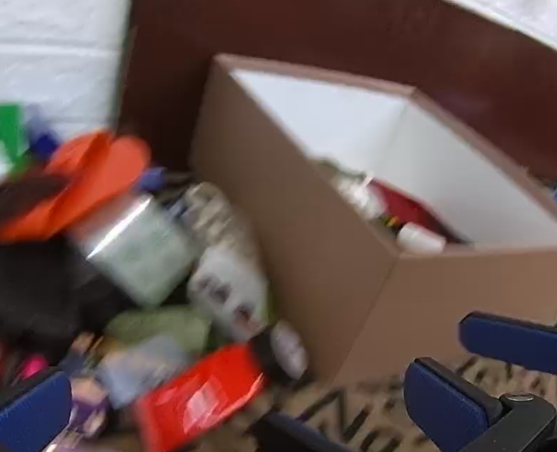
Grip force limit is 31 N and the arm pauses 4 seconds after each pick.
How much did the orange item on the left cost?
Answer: Can't tell from the photo.
In terms of distance to the camera, which is greater: pixel (297, 297) or the red shiny packet at (200, 396)?
Answer: Pixel (297, 297) is farther.
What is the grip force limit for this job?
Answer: 31 N
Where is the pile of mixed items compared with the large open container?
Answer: The pile is next to the container, on its left.
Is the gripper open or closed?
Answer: It looks open.
